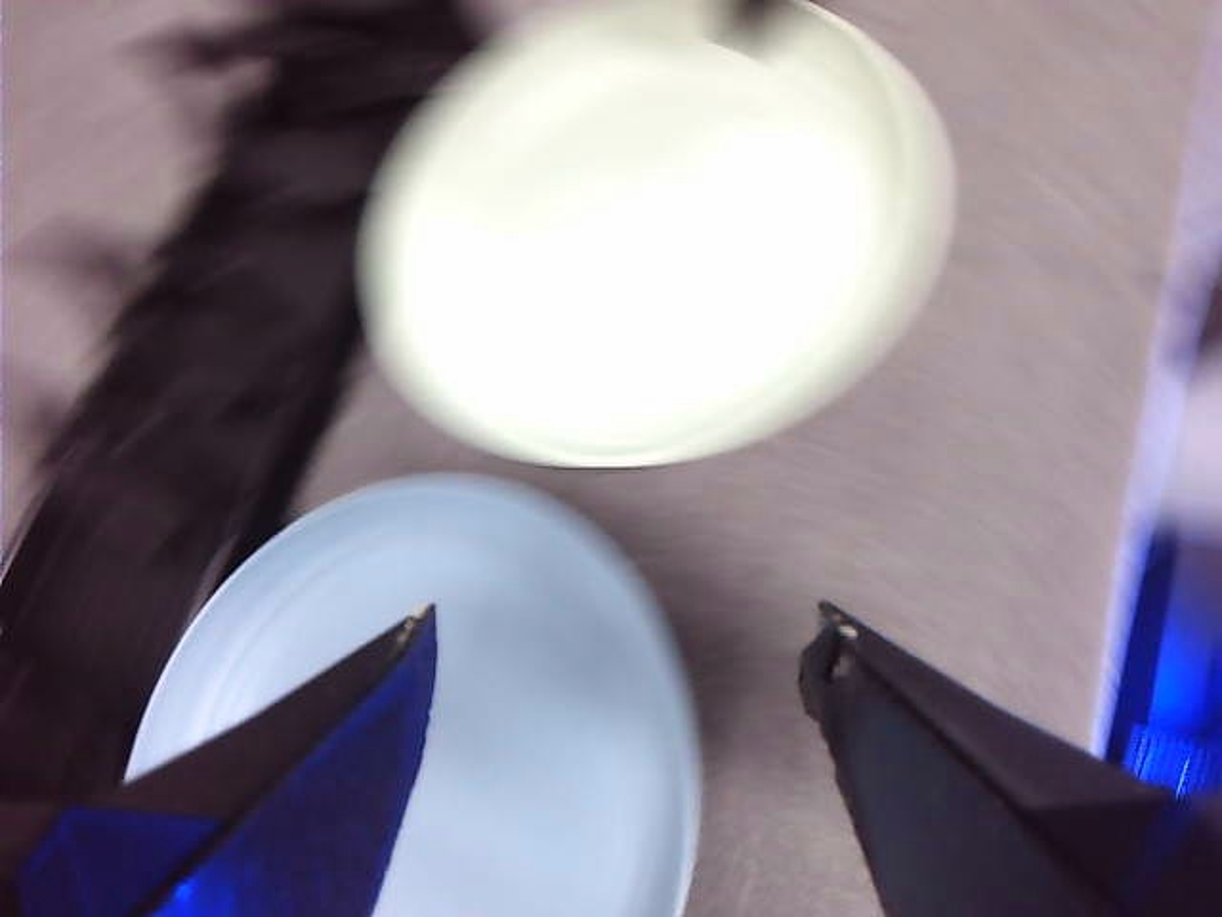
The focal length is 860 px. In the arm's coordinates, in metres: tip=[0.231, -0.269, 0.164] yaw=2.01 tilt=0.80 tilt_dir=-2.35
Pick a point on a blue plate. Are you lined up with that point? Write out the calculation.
Blue plate: at (518, 709)
Where the gripper would land, going straight down: (795, 720)
Offset right in the image ≈ -0.092 m
Offset up in the image ≈ 0.007 m
Image right, in the arm's axes = (cos(yaw), sin(yaw)) = (cos(2.01), sin(2.01)) = (-0.425, 0.905)
Image up, in the arm's axes = (-sin(yaw), cos(yaw)) = (-0.905, -0.425)
Move = offset right · image right + offset up · image up = -0.092 · (-0.425, 0.905) + 0.007 · (-0.905, -0.425) = (0.033, -0.086) m
Target = tip + move = (0.231, -0.269) + (0.033, -0.086) = (0.264, -0.355) m
Distance to move = √(0.033² + (-0.086)²) = 0.092 m
Lined up (within 0.02 m)? 0.092 ≥ 0.02, so no
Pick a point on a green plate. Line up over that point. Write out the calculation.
Green plate: at (650, 230)
Where the gripper would land, going straight down: (795, 720)
Offset right in the image ≈ -0.039 m
Offset up in the image ≈ 0.181 m
Image right, in the arm's axes = (cos(yaw), sin(yaw)) = (cos(2.01), sin(2.01)) = (-0.425, 0.905)
Image up, in the arm's axes = (-sin(yaw), cos(yaw)) = (-0.905, -0.425)
Move = offset right · image right + offset up · image up = -0.039 · (-0.425, 0.905) + 0.181 · (-0.905, -0.425) = (-0.147, -0.112) m
Target = tip + move = (0.231, -0.269) + (-0.147, -0.112) = (0.084, -0.381) m
Distance to move = √((-0.147)² + (-0.112)²) = 0.185 m
Lined up already (within 0.02 m)? 0.185 ≥ 0.02, so no
